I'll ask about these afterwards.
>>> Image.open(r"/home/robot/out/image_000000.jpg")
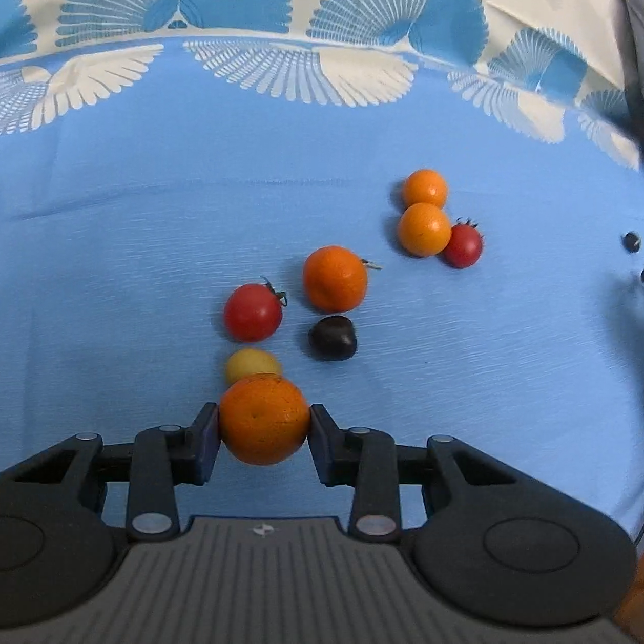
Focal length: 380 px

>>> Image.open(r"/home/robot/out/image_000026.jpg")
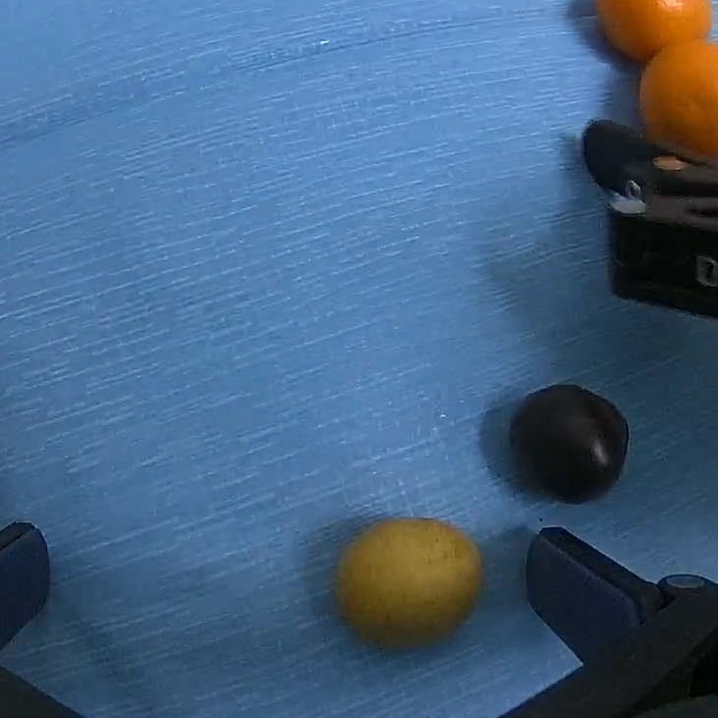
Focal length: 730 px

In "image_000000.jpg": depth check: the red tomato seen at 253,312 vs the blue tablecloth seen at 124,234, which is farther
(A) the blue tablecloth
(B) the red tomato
(A)
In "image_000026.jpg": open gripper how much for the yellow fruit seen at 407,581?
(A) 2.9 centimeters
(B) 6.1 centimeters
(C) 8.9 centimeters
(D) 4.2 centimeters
(A)
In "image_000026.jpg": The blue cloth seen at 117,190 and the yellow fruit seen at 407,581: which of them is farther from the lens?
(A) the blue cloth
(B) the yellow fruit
(A)
